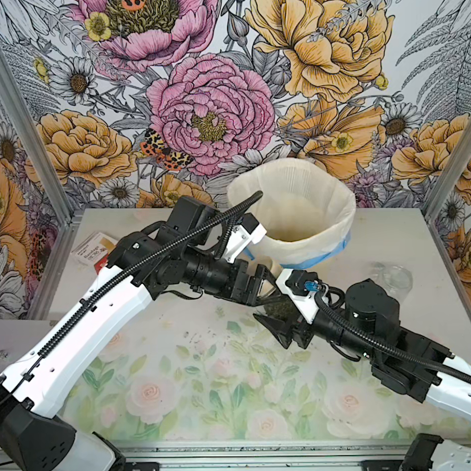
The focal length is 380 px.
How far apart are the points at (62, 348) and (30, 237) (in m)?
0.744
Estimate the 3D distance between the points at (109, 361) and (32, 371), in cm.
52.4
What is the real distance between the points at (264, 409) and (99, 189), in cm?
81.9
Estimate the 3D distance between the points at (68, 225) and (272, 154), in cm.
69.3
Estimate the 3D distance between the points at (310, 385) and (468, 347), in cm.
42.1
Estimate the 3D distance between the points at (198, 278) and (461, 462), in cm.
50.6
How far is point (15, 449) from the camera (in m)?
0.402
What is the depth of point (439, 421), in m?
0.832
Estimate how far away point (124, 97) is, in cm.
97.9
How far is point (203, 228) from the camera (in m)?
0.459
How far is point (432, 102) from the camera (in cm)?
99.5
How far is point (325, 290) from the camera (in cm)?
55.4
